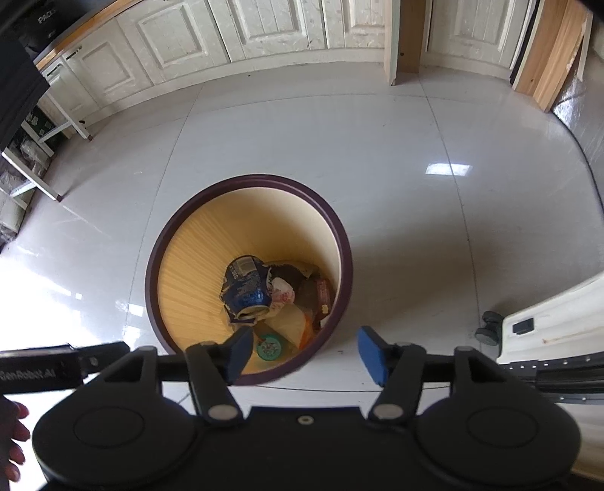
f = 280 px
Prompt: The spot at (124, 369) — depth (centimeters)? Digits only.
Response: 7.3

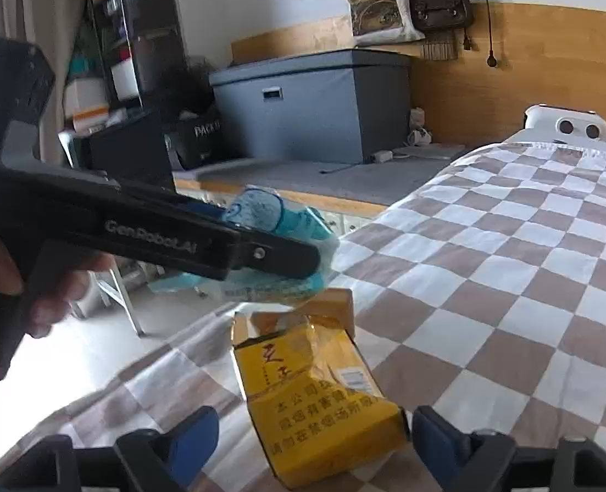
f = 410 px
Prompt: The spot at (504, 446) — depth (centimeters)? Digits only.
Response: 7.6

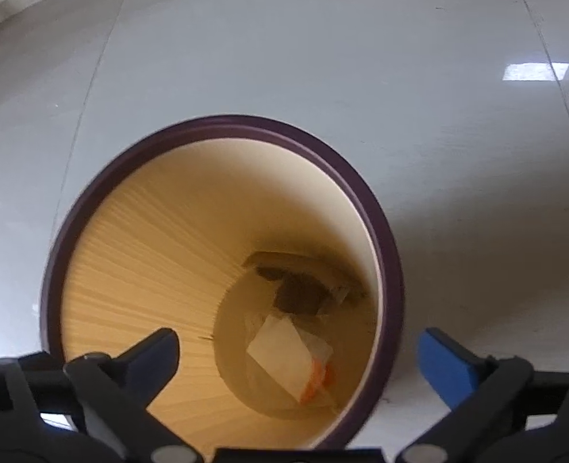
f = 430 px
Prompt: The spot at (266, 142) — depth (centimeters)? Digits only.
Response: 27.3

